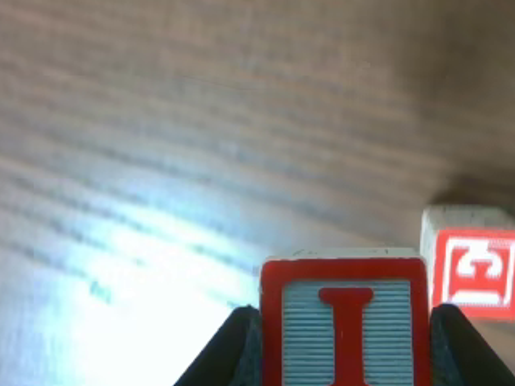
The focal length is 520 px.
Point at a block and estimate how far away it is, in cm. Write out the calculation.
Position in the image: (345, 301)
Edges: (265, 342), (427, 338)
Size in the image = sqrt((427 - 265)^2 + (342 - 338)^2) = 162 px
Actual size: about 2.7 cm
Distance from the camera = focal length * actual size / size in the image = 520 * 2.7 / 162 = 8.7 cm
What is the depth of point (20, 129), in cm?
19.5
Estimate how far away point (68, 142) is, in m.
0.196
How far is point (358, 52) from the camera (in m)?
0.189
